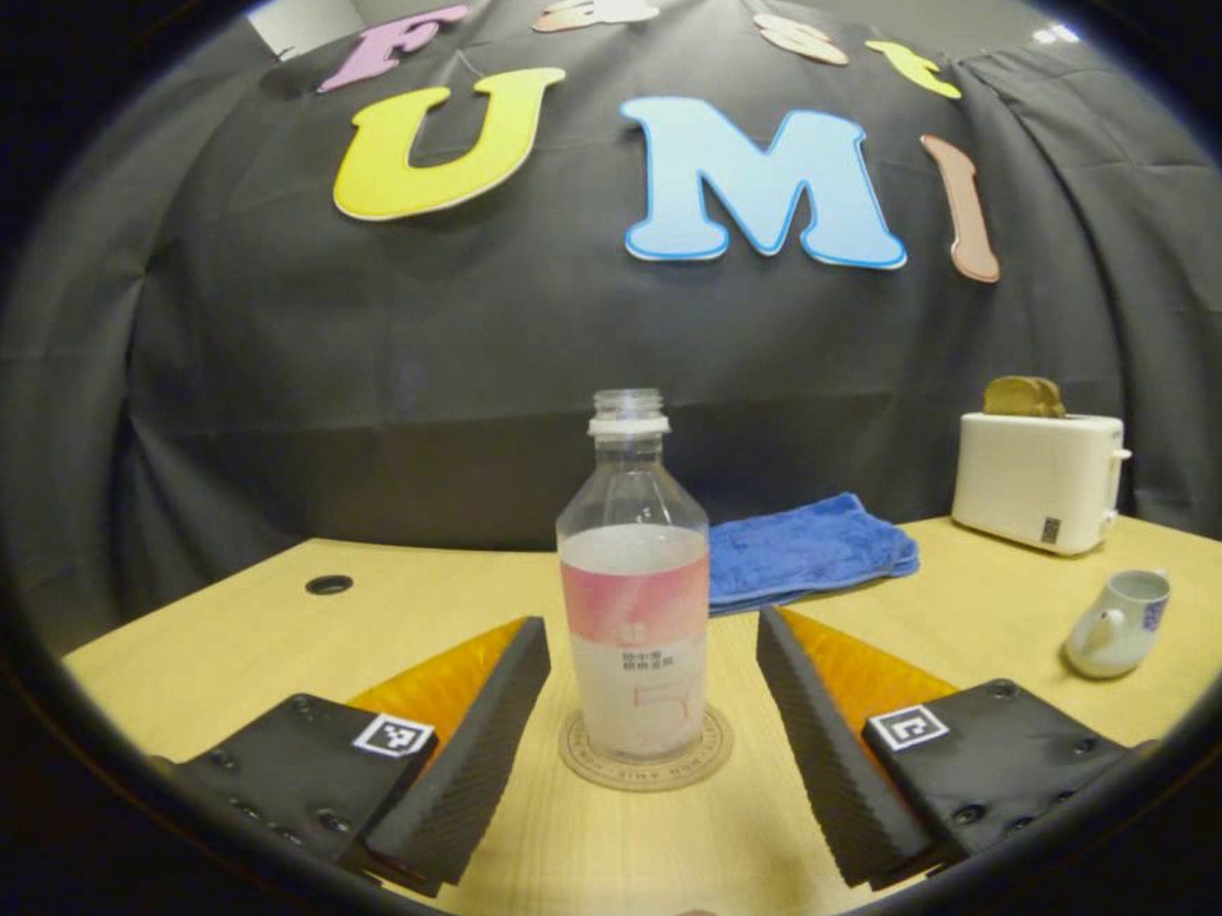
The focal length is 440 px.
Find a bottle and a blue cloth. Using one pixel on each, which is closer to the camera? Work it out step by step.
Bottle: at (634, 562), depth ≈ 15.7 cm
Blue cloth: at (788, 555), depth ≈ 41.9 cm
Compare the depths: 15.7 < 41.9
Answer: bottle
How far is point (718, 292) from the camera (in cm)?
50.4
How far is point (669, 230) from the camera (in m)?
0.495
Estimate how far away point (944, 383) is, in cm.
52.6
